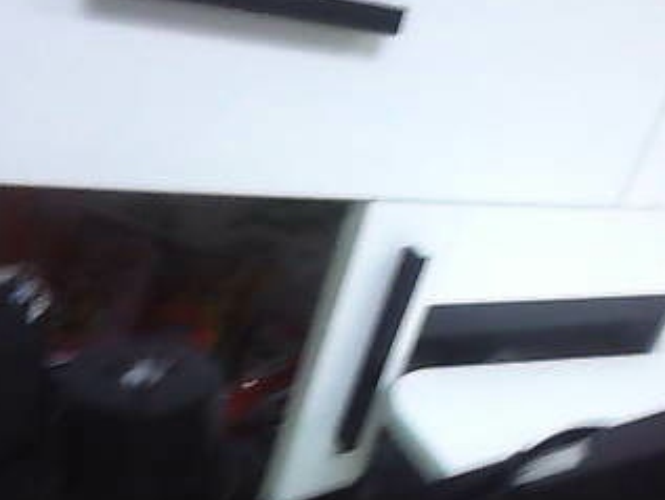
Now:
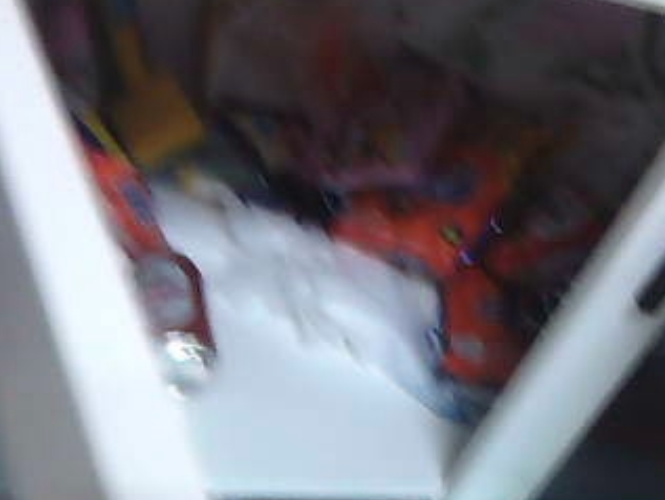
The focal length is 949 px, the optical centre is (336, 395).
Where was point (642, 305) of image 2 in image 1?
[342, 443]
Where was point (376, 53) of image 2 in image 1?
[65, 226]
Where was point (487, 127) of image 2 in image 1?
[187, 279]
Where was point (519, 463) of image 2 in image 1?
out of view
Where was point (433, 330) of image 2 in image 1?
hidden
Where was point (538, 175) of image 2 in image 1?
[244, 317]
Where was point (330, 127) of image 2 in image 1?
hidden
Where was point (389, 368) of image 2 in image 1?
out of view
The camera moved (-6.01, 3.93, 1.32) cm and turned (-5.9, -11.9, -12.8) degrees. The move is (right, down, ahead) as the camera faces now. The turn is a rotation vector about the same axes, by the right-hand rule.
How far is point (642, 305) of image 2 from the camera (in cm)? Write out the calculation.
Match in image 1: (342, 443)
Lens distortion: small
Without the rotation = (342, 443) rotated by (5.9, 11.9, 12.8) degrees = (541, 368)
Parallax in x = 541 − 642 = -101 px
Pixels from centre = 541 − 336 = 205 px
Depth = (focal length × move right − pixels from centre × move ahead) / parallax = (949 × (-6.01) − 205 × 1.32) / (-101) = (-5703.49 − 270.6) / (-101) = -5974.09 / (-101) = 59.1 cm
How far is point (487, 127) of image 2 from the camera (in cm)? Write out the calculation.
Match in image 1: (187, 279)
Lens distortion: small
Without the rotation = (187, 279) rotated by (5.9, 11.9, 12.8) degrees = (424, 171)
Parallax in x = 424 − 487 = -63 px
Pixels from centre = 424 − 336 = 88 px
Depth = (focal length × move right − pixels from centre × move ahead) / parallax = (949 × (-6.01) − 88 × 1.32) / (-63) = (-5703.49 − 116.16) / (-63) = -5819.65 / (-63) = 92.4 cm
